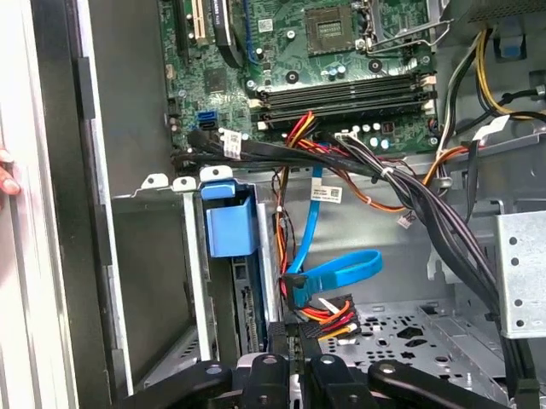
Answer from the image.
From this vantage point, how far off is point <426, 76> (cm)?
About 28.4 centimeters

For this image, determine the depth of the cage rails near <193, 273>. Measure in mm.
About 184 millimeters

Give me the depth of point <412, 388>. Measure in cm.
About 9.8 centimeters

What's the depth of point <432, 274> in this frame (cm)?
About 26.3 centimeters

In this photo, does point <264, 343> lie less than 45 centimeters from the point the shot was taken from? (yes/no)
Yes

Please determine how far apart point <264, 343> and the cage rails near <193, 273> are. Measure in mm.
About 56 millimeters

